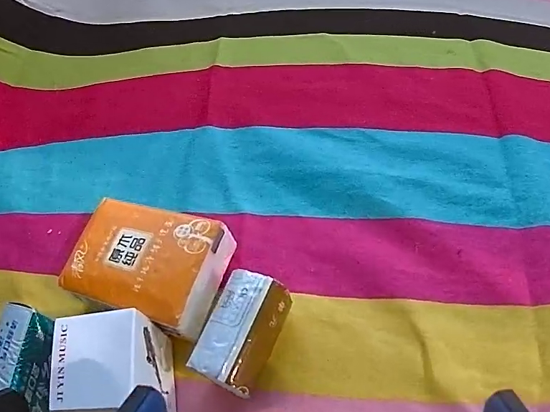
Input: Keeping the orange pack at [148, 267] where it is, which way must the toothpaste box at [15, 353] be moved to reach it, right or left?
Output: right
Input: With the toothpaste box at [15, 353] as the goal, is the required motion of the white cube box at [105, 360] to the left or to the right in the image?
Output: left
Input: quick one: does the toothpaste box at [15, 353] move right or left to get to the silver-and-gold pack at [241, 332]?
Output: right
Input: Does the silver-and-gold pack at [241, 332] measure narrower than 40 millimetres? Answer yes or no.
Output: Yes.
Input: To place the white cube box at [105, 360] at the orange pack at [148, 267], would a person move it down or up in the picture?
Output: up
Input: With the orange pack at [148, 267] as the fixed target, is the silver-and-gold pack at [241, 332] moved down or up in the image?
Output: up
